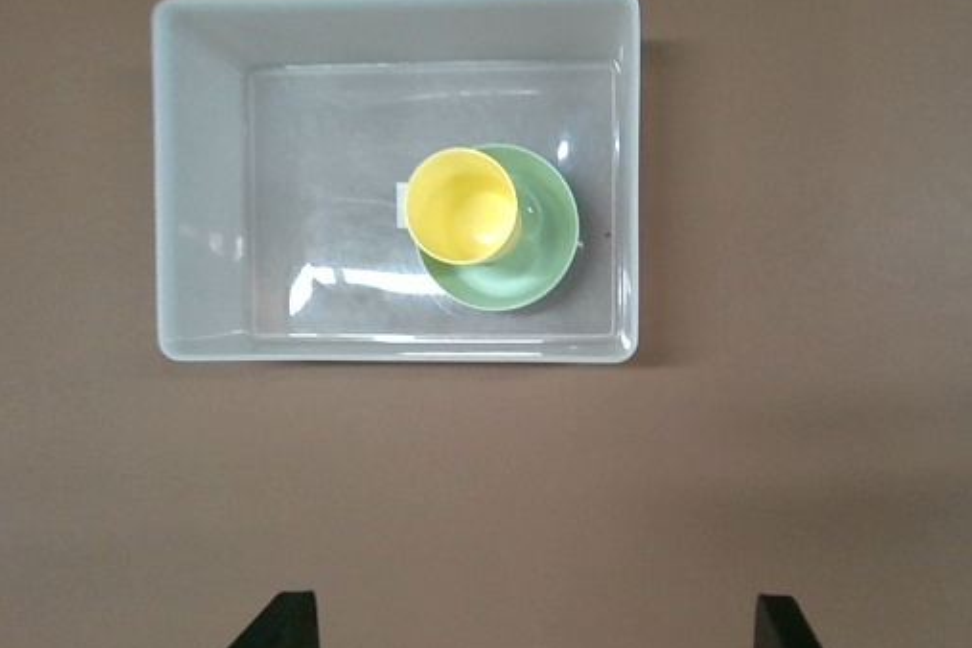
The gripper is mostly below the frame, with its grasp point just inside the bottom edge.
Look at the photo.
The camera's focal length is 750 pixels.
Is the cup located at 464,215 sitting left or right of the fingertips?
Going by the photo, left.
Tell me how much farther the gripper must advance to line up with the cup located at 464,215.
Still 0.368 m.
